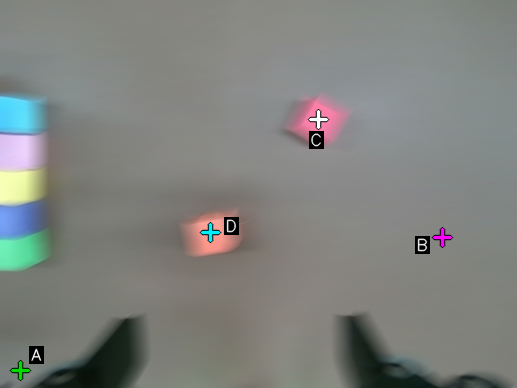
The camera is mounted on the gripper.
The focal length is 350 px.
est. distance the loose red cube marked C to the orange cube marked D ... 263 millimetres.
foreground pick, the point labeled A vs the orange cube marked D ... The orange cube marked D.
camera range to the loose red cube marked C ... 561 millimetres.
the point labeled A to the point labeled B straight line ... 894 millimetres.
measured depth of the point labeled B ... 637 millimetres.
